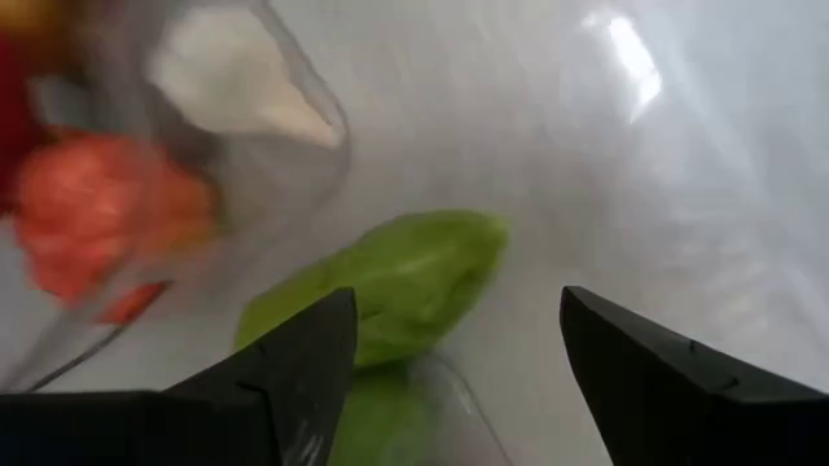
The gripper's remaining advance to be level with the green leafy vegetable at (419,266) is 5.2 cm.
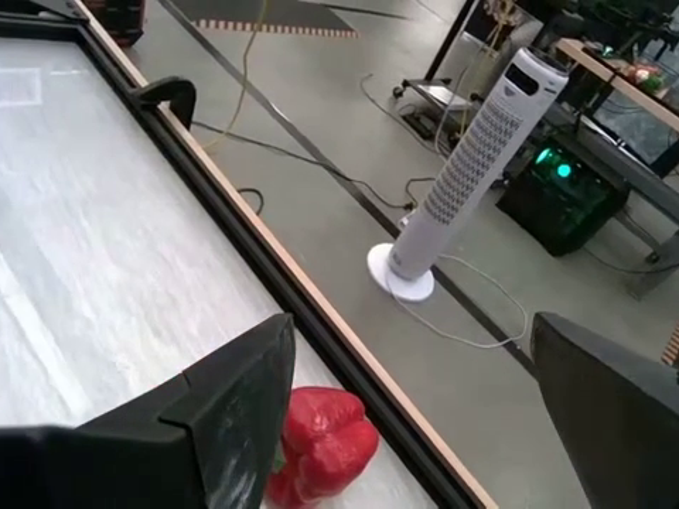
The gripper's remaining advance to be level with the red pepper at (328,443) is 12.6 cm.
